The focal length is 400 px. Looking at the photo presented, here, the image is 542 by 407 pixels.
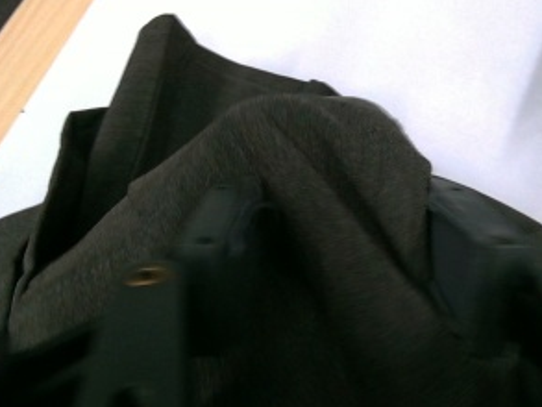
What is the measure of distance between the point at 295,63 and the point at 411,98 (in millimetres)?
87

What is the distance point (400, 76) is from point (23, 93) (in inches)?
12.21

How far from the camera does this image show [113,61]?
327 mm

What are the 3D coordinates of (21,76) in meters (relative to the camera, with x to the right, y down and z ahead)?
(-0.214, -0.110, 0.365)

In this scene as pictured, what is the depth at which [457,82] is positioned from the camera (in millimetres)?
260

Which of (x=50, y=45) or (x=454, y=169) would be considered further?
(x=50, y=45)

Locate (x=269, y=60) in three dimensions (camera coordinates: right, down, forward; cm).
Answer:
(-0.1, -10.6, 29.6)

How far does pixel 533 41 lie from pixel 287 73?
17.0 centimetres

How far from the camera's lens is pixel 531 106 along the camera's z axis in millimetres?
244

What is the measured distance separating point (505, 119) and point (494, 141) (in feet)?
0.058

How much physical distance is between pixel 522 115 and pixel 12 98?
0.398 meters

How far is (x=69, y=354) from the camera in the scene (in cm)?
6.7

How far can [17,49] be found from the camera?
1.244 ft

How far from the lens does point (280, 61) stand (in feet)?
0.965

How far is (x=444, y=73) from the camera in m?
0.264

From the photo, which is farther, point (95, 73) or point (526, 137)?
point (95, 73)

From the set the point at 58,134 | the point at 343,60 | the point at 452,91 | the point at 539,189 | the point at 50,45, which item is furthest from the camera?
the point at 50,45

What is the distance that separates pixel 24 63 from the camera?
1.213 feet

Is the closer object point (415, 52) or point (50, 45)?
point (415, 52)

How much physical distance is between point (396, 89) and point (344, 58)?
0.147ft

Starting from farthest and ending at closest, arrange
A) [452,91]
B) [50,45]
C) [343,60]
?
[50,45], [343,60], [452,91]

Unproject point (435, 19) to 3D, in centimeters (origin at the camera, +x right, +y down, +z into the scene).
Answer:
(11.8, -13.2, 27.6)

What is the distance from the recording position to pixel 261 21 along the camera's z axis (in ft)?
1.009
